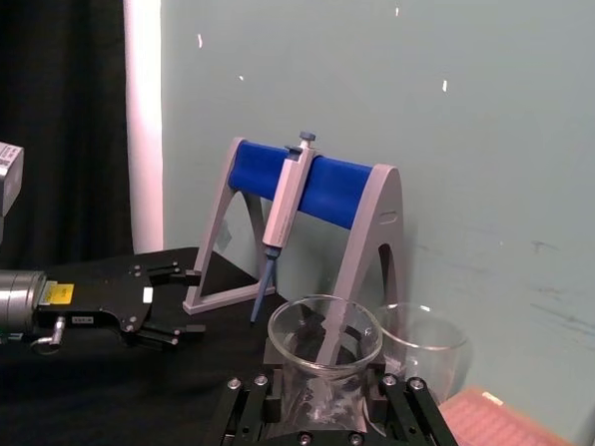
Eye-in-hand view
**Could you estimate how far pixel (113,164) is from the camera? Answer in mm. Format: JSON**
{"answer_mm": 1007}

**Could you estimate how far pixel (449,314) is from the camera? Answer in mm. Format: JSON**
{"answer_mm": 446}

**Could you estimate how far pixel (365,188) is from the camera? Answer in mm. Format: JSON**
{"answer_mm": 393}

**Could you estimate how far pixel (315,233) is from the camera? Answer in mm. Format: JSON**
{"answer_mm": 621}

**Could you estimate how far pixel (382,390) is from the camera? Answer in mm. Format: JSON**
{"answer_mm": 138}

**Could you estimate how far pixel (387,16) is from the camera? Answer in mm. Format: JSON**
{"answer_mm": 474}

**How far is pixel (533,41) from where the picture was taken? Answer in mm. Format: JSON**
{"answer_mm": 351}

